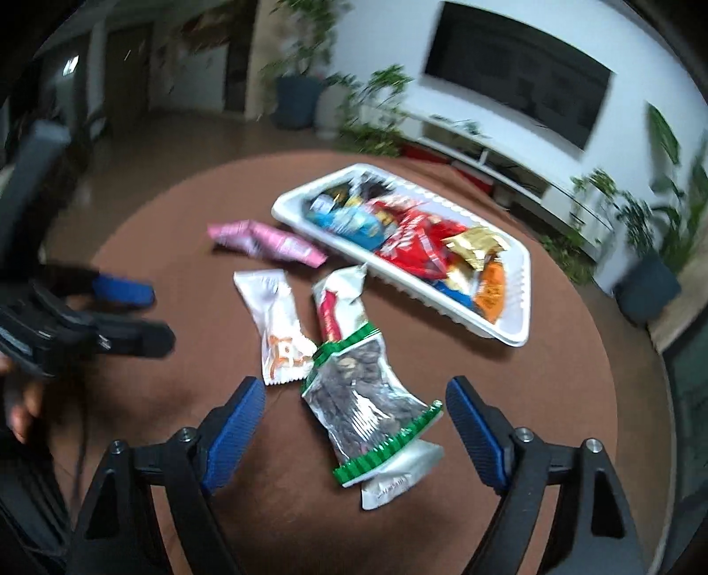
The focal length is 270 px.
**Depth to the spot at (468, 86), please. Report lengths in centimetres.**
138.6 cm.

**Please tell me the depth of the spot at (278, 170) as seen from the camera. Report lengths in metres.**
0.381 m.

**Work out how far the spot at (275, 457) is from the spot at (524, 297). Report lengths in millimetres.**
262 mm.

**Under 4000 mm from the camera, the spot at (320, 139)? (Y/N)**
Y.

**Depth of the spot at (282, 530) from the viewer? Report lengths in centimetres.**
11.1 cm.

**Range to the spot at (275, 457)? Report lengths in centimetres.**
14.0 cm.

